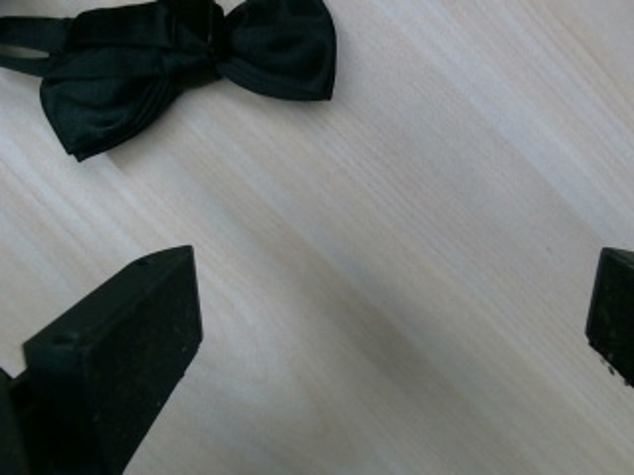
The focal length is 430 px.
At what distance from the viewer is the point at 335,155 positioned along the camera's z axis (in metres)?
0.16

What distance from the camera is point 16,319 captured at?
165 millimetres

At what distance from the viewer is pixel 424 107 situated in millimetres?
160

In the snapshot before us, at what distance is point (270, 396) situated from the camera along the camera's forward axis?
0.16 metres

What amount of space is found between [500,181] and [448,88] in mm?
41

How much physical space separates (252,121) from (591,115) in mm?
131

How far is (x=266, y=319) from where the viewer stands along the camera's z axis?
6.41 inches

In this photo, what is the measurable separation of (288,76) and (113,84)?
59 mm

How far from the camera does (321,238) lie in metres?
0.16

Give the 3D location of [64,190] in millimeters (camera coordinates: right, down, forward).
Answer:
(-90, -17, 163)

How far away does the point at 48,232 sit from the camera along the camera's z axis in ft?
0.54

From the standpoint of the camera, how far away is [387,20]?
0.16 meters

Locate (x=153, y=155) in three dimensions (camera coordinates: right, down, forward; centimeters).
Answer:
(-5.9, -3.0, 16.2)

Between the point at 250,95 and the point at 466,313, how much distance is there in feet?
0.38

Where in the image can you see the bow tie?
(189, 60)
